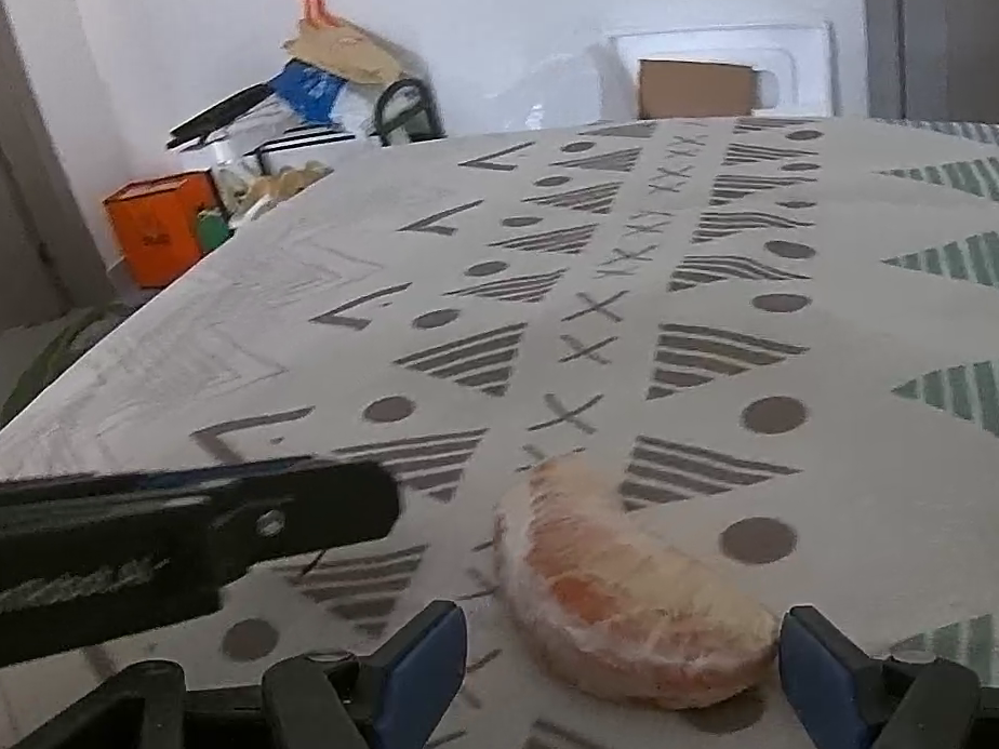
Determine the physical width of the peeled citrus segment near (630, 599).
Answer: approximately 3.8 cm
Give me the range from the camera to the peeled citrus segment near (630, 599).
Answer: approximately 16.5 cm
